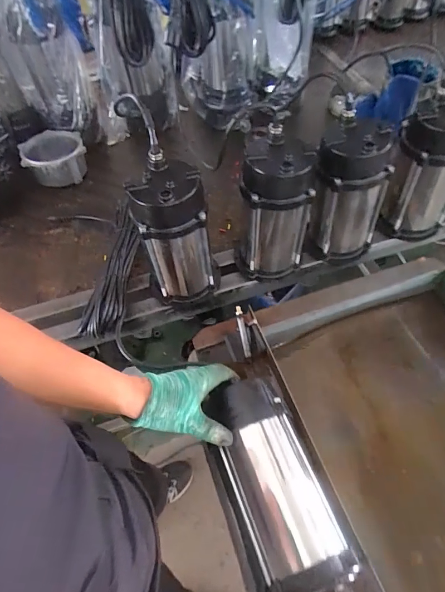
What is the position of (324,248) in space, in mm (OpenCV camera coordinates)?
(213, -99, 772)

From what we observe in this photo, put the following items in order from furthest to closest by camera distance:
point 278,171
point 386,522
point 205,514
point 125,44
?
point 205,514, point 125,44, point 386,522, point 278,171

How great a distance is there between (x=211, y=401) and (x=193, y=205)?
299 mm

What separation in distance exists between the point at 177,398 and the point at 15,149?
0.88 metres

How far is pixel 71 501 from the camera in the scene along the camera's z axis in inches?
11.57

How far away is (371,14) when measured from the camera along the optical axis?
56.30 inches

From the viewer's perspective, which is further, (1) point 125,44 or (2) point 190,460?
(2) point 190,460

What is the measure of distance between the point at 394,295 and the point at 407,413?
241 mm

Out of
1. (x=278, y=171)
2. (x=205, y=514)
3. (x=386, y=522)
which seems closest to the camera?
(x=278, y=171)

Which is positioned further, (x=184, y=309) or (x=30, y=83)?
(x=30, y=83)

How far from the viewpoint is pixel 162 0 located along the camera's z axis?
907mm

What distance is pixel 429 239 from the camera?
2.705 feet

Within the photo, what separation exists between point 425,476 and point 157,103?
1110 millimetres

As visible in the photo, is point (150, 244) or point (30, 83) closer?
point (150, 244)

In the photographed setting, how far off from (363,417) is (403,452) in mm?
89

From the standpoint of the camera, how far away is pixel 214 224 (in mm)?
846

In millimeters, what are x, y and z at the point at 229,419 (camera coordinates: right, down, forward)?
(10, 162, 493)

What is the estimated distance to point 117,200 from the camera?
0.90m

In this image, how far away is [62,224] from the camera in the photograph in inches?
35.53

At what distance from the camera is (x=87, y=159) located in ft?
3.28

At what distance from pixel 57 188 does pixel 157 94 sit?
0.38 meters

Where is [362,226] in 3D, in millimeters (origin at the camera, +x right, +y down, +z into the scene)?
(274, -136, 723)

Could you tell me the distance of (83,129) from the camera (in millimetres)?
1063
